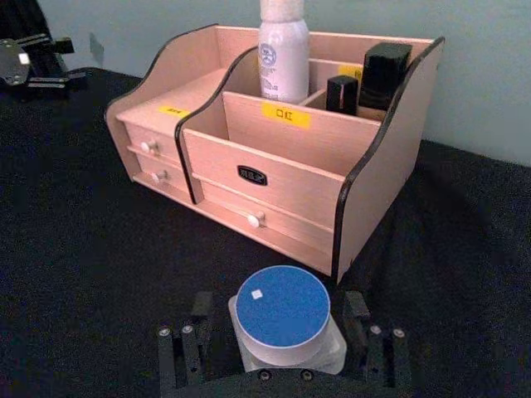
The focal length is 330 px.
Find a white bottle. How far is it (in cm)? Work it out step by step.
Pixel: (284, 35)
Opposite edges: (259, 51), (309, 51)
Apparent span = 309 - 259 = 50 px
Real span ~ 4.3 cm
Depth = focal length * real span / apparent span = 330 * 4.3 / 50 = 28.4 cm
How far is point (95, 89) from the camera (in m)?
0.699
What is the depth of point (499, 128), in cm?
36.7
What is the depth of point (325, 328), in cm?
17.1
